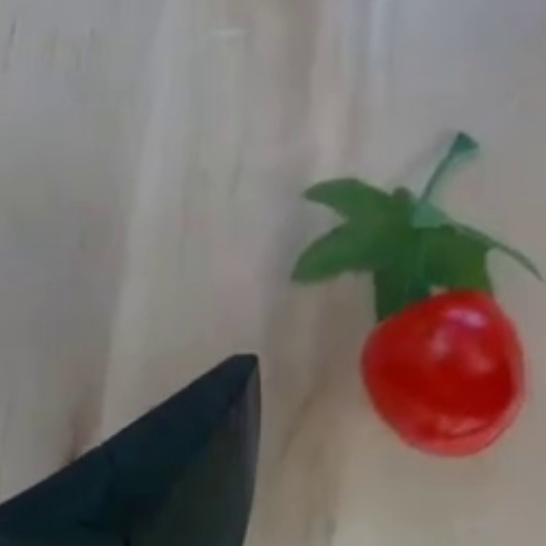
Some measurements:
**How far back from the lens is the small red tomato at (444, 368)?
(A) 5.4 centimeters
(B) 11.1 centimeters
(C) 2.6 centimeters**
B

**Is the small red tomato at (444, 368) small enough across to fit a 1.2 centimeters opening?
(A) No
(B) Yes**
A

